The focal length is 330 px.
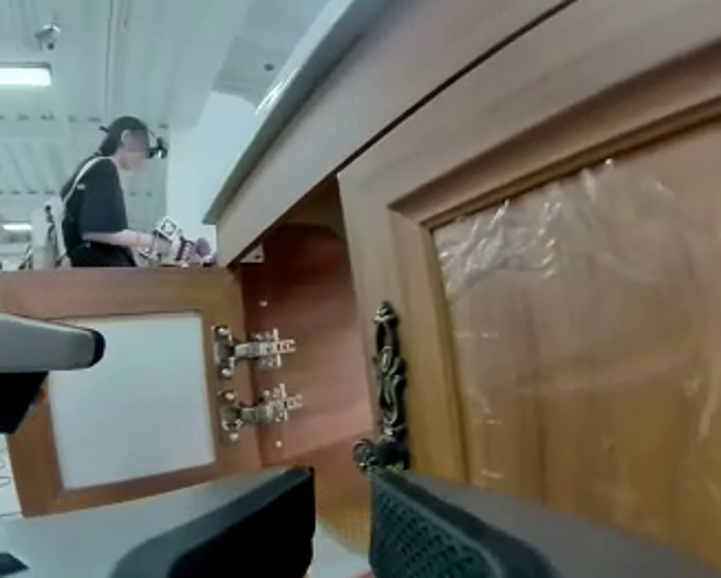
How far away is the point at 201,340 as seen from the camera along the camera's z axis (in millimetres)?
364

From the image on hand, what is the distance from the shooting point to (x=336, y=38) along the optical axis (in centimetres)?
17.5

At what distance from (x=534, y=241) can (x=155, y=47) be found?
318.6 centimetres

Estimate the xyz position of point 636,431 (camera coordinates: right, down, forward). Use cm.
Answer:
(8.7, 4.3, 8.3)

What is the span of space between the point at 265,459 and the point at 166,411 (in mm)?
146

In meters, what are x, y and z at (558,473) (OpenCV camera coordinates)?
(0.073, 0.066, 0.102)

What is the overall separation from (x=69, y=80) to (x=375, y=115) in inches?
140.49

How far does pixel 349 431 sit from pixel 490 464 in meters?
0.39

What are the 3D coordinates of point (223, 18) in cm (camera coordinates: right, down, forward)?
(-89.2, -183.3, 180.3)

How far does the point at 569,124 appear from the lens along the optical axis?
0.308ft

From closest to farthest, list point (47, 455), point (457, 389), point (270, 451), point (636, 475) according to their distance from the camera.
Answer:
point (636, 475) < point (457, 389) < point (47, 455) < point (270, 451)

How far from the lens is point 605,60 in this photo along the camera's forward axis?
0.08 m

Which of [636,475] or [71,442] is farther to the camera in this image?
[71,442]

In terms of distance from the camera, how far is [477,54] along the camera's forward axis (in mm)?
118

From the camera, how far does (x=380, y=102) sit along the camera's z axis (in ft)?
0.54

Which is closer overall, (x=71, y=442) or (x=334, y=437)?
(x=71, y=442)

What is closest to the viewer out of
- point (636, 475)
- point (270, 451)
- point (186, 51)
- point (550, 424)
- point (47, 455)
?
point (636, 475)

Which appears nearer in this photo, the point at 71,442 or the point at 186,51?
the point at 71,442

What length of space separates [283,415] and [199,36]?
277.1 centimetres

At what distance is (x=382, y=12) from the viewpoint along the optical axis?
0.16 m

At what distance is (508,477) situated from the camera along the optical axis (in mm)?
117

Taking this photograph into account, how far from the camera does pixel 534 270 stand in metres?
0.11

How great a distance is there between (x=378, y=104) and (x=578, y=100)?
104 millimetres
